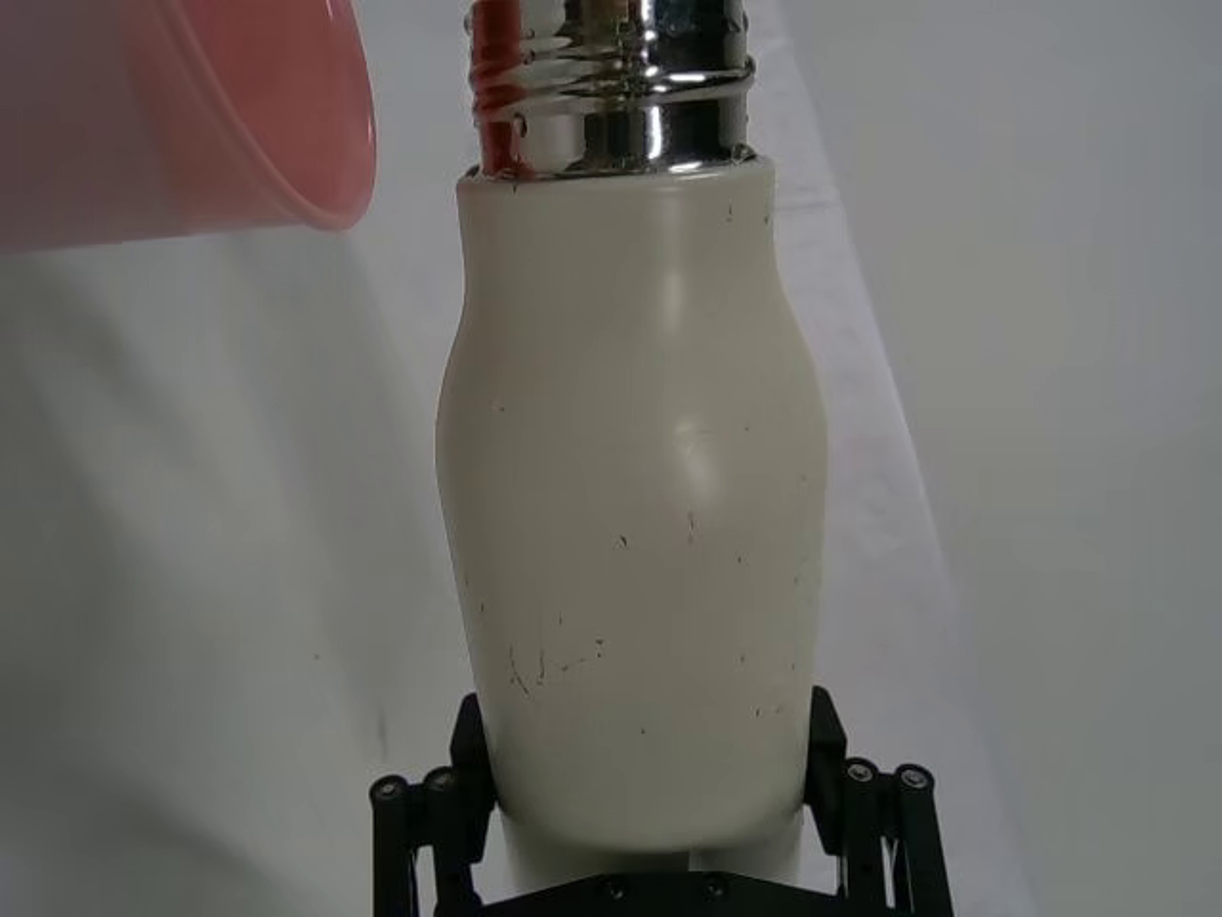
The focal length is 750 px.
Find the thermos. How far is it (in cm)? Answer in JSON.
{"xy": [642, 553], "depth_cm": 11.0}
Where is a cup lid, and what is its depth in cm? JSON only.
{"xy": [191, 115], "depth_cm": 8.8}
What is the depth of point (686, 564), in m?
0.111
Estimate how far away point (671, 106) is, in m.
0.094
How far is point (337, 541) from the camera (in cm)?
28.2
